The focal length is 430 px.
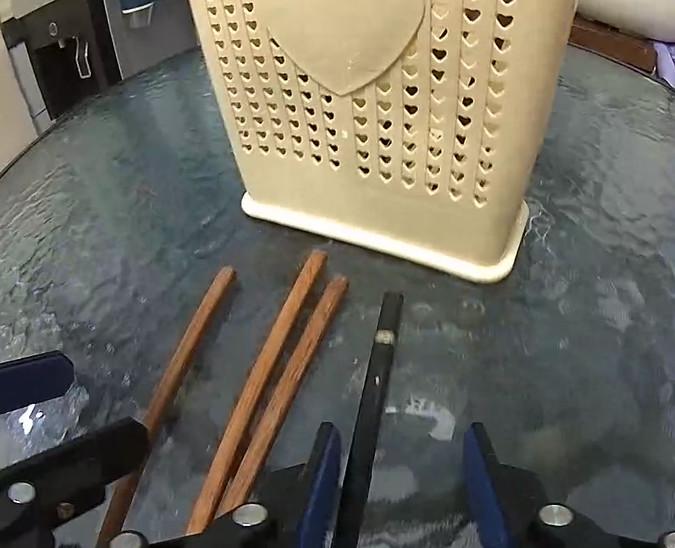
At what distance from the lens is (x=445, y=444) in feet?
0.406

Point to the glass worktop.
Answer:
[644,321]

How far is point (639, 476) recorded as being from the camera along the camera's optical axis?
103 mm

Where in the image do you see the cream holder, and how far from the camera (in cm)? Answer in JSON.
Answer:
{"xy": [373, 86], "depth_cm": 12.8}

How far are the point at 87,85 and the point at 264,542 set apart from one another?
1.022 meters

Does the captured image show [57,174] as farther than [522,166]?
Yes

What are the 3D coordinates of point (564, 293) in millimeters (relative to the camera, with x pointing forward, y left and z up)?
(160, -94, -6)

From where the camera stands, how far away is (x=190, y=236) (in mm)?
207

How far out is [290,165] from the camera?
0.177 m

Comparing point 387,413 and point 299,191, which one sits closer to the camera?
point 387,413

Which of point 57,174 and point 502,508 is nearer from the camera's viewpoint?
point 502,508

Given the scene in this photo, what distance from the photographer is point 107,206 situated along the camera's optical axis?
24.1cm

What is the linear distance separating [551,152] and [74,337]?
0.930 feet

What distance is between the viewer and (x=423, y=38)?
108 mm

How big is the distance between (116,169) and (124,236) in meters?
0.090

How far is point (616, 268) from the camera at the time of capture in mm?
167

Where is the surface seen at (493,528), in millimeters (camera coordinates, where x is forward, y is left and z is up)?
(73, -31, -53)

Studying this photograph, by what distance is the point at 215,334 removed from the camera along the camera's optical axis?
164 mm

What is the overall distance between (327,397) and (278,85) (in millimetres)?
113
